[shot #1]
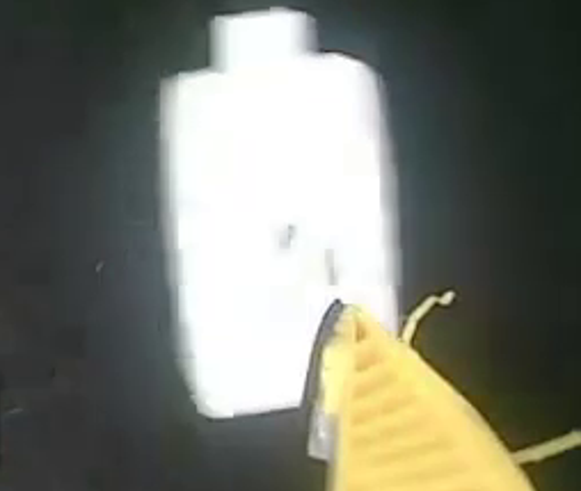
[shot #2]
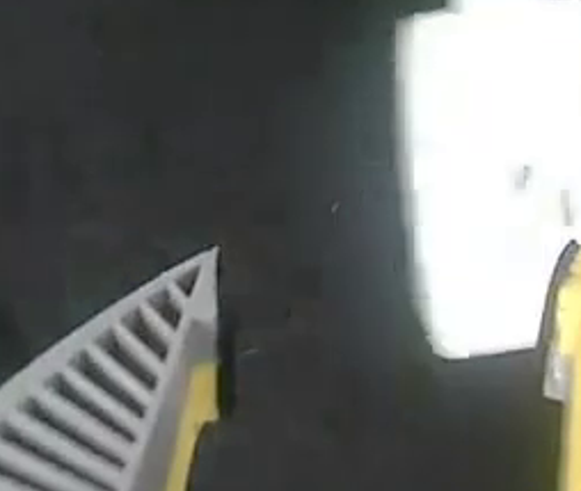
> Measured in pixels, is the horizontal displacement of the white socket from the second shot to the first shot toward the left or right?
Left.
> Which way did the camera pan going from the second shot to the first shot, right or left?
Right.
